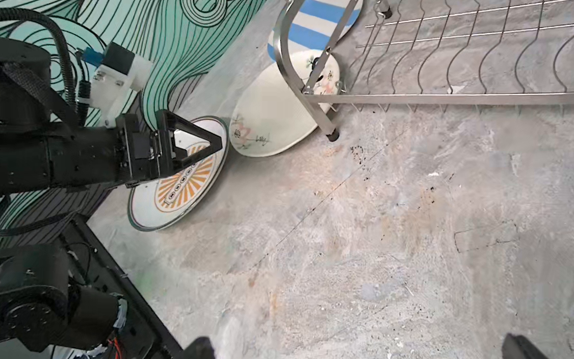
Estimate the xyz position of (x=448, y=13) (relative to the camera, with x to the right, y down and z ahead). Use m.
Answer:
(0.230, -0.224, 0.445)

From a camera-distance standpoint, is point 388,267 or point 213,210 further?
point 213,210

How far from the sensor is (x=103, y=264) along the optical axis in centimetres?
61.7

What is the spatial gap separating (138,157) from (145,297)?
0.716 ft

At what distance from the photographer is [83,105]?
1.335 feet

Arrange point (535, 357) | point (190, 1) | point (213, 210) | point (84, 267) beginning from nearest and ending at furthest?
point (535, 357) → point (213, 210) → point (84, 267) → point (190, 1)

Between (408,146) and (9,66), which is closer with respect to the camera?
(9,66)

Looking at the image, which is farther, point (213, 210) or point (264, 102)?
point (264, 102)

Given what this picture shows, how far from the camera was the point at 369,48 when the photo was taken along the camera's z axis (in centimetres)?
50.7

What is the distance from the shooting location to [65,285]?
0.445 meters

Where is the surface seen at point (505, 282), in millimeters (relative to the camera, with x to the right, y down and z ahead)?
(180, 80, 259)

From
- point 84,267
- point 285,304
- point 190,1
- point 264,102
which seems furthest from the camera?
point 190,1

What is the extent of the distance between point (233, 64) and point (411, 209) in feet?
1.725

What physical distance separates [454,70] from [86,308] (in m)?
0.519

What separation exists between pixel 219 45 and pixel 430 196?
2.178 feet

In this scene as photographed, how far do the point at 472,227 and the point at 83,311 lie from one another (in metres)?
0.449

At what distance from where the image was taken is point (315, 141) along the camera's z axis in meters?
0.476

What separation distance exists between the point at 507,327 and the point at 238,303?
28.0 centimetres

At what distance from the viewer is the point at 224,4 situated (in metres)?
0.818

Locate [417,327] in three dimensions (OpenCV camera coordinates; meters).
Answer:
(0.113, 0.119, 0.286)

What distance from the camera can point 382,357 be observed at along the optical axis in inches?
11.56

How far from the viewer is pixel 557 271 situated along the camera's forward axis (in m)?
0.239

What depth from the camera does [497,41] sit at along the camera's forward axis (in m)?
0.374
